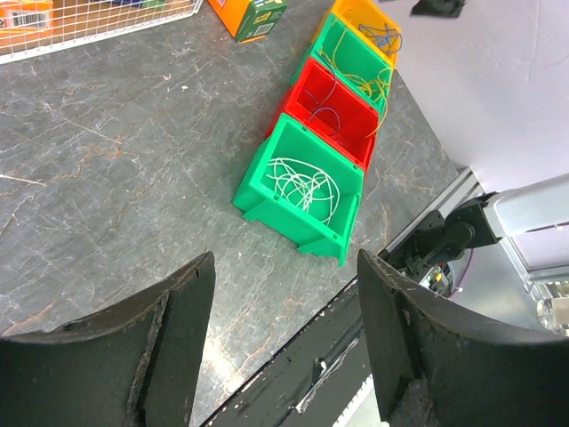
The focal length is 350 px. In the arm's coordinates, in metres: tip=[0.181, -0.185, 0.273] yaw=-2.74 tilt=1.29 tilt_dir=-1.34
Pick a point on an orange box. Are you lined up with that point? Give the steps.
Orange box: at (24, 15)
Where the gripper would land, going straight down: (158, 313)
Error right in the picture ≈ -0.171 m
Error up in the picture ≈ 0.273 m
Picture right, in the arm's axes = (cos(yaw), sin(yaw)) = (cos(-2.74), sin(-2.74)) = (-0.920, -0.391)
Picture up, in the arm's axes = (-sin(yaw), cos(yaw)) = (0.391, -0.920)
Move = error right × picture right + error up × picture up = -0.171 × (-0.920, -0.391) + 0.273 × (0.391, -0.920) = (0.264, -0.184) m
New position = tip + move = (0.181, -0.185) + (0.264, -0.184) = (0.445, -0.369) m
Length of the move = √(0.264² + (-0.184)²) = 0.322 m
Lined up (within 0.02 m)? 0.322 ≥ 0.02, so no
